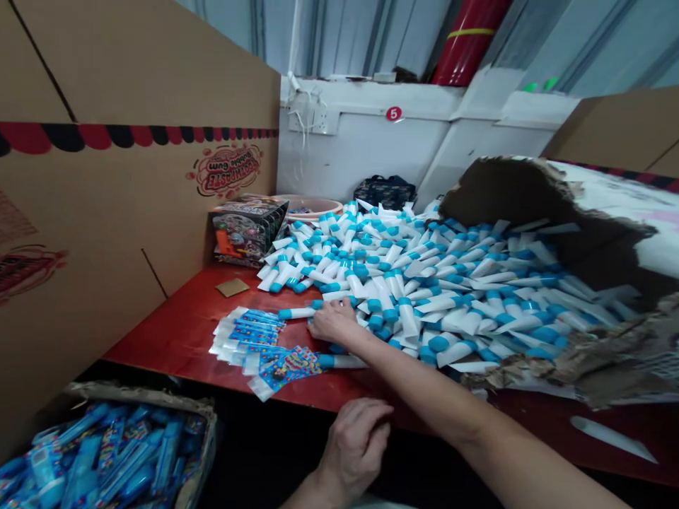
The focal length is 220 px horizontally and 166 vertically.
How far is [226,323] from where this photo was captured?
1.415 feet

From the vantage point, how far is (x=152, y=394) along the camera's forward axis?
0.34 meters

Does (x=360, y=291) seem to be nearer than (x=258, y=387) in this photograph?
No

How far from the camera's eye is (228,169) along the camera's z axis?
0.56 meters

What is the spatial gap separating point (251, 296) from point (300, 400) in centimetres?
28.8

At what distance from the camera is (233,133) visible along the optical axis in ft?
1.75

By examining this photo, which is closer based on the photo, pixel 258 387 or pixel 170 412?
pixel 258 387

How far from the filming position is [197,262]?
0.54m

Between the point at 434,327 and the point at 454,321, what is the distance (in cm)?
4.3

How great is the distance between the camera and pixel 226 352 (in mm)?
383

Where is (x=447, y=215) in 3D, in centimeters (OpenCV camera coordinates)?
(31.8, -15.5, 72.1)

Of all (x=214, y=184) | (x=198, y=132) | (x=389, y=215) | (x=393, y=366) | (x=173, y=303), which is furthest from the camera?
(x=389, y=215)

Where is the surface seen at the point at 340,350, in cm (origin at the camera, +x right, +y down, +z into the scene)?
(-0.1, 23.9, 41.9)

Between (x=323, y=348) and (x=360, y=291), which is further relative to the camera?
(x=360, y=291)

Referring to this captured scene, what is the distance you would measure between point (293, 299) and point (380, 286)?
0.718ft

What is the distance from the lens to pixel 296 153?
85.0 cm

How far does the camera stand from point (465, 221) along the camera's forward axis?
739mm

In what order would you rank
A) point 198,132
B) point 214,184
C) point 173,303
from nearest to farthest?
point 198,132 → point 173,303 → point 214,184

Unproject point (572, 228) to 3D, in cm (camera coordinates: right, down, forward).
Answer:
(56.4, -8.4, 63.0)

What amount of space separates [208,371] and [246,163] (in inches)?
27.62

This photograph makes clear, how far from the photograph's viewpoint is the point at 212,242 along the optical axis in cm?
57.3

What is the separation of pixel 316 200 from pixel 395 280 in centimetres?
68.6

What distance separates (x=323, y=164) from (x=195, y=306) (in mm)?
825
